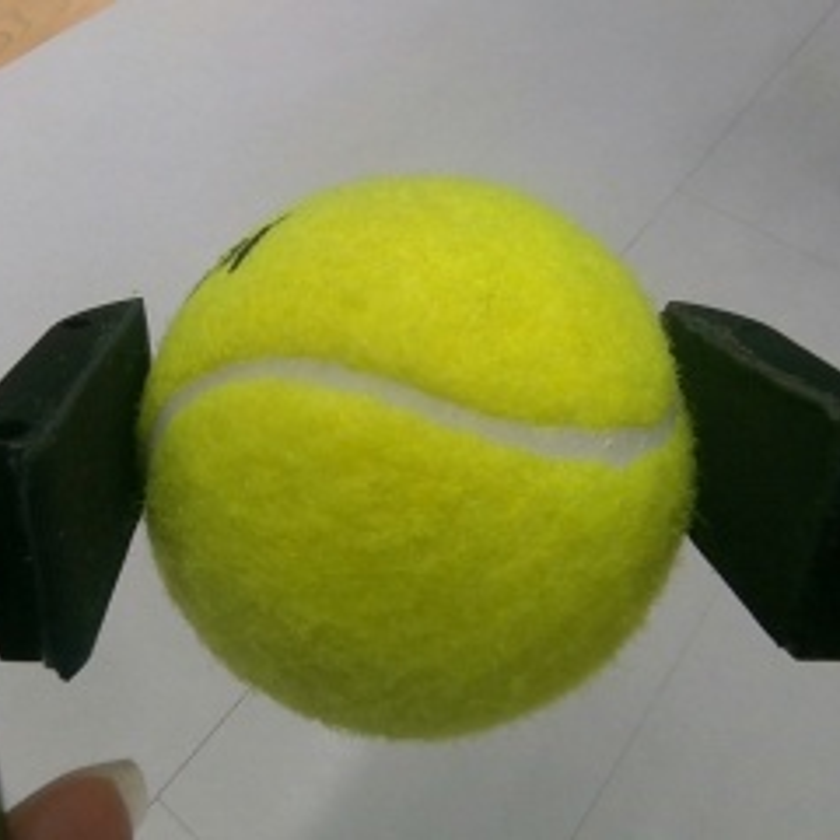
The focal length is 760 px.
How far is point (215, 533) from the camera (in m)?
0.085
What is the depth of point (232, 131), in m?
0.346
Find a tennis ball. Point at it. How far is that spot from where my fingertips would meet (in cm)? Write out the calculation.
Where the fingertips would meet: at (387, 387), depth ≈ 10.8 cm
Tennis ball: at (418, 453), depth ≈ 7.6 cm
Ahead = object depth - fingertip depth = 7.6 - 10.8 = -3.2 cm
Right of the fingertips ≈ 0.2 cm
Down from the fingertips ≈ 0.8 cm
Distance = sqrt(ahead^2 + right^2 + down^2) = sqrt((-3.2)^2 + 0.2^2 + 0.8^2) = 3.3 cm
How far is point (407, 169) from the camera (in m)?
0.334
